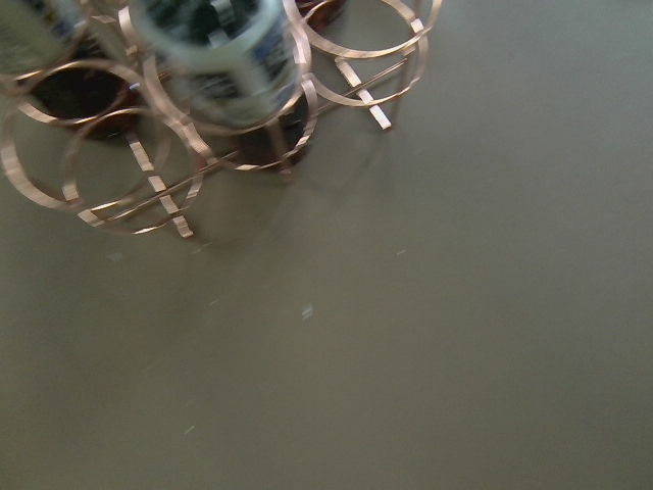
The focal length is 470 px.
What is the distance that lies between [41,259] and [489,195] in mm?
335

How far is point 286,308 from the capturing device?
342mm

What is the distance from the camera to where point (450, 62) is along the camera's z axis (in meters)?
0.38

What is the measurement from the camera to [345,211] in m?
0.35

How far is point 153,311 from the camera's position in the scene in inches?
13.46

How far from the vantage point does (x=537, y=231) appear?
13.85 inches

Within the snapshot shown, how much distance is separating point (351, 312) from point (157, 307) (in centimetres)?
14.0

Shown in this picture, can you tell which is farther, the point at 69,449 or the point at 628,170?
the point at 628,170

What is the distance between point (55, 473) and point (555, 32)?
19.68 inches

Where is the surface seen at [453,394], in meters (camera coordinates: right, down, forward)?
(0.089, 0.103, 0.333)

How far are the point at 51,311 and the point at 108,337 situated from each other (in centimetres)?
4.7

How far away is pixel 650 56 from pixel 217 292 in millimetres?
384

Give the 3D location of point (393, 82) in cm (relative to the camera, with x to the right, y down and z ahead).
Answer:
(5.3, -13.2, 37.8)

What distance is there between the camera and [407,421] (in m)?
0.33

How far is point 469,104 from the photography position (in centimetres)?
36.9

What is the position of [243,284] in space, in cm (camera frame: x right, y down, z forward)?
(-6.1, 2.7, 34.5)

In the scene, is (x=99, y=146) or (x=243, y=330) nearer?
(x=243, y=330)

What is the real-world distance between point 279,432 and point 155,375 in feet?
0.31

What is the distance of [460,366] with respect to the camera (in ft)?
1.10

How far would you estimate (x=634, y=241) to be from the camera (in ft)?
1.15

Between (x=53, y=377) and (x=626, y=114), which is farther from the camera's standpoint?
(x=626, y=114)
